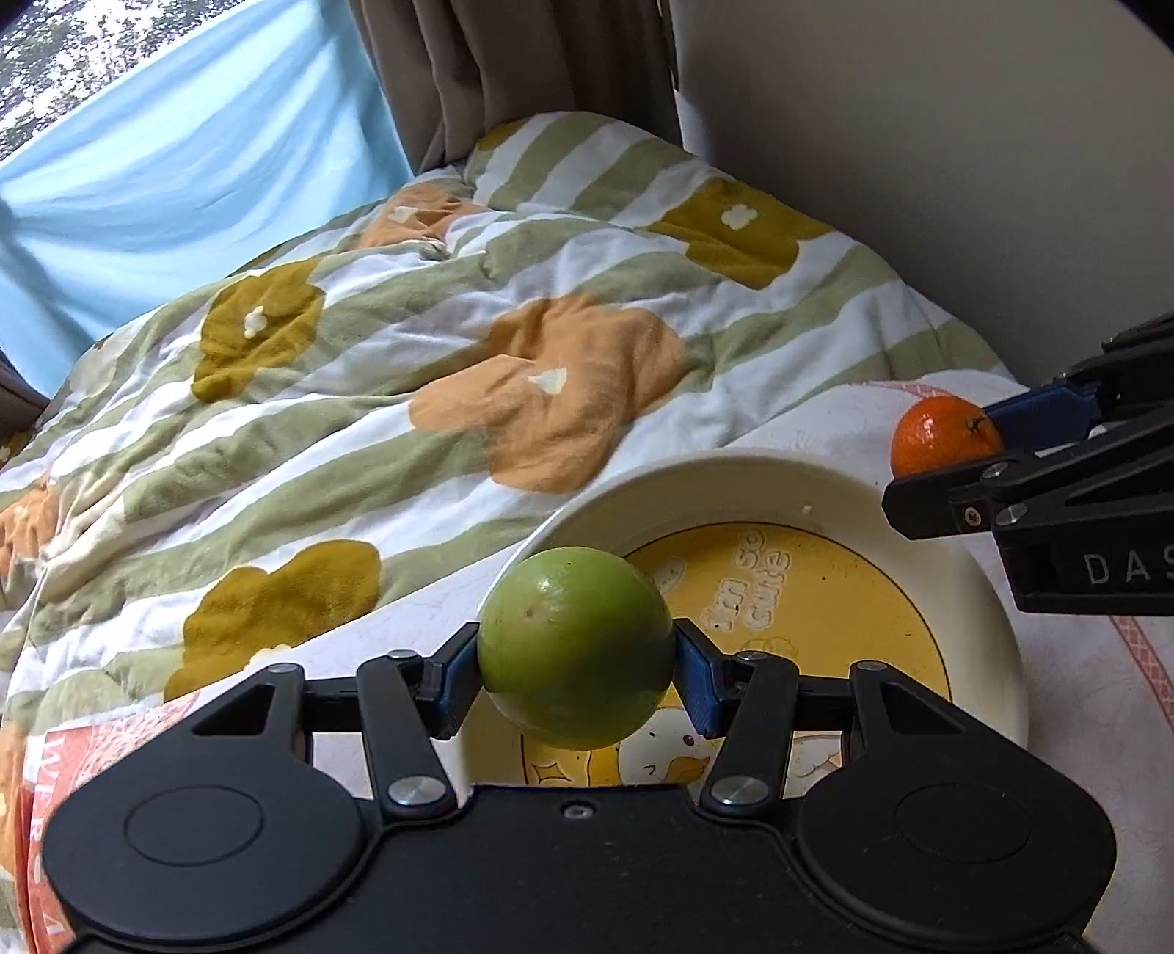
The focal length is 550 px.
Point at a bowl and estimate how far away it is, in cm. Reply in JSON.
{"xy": [742, 485], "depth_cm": 21.1}
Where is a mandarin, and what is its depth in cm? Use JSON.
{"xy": [943, 441], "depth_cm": 12.7}
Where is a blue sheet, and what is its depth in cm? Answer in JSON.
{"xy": [184, 177], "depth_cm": 81.5}
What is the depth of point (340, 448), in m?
0.520
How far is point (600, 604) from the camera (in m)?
0.120
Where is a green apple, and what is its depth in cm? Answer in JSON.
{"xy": [577, 646], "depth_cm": 11.6}
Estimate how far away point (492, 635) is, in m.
0.124
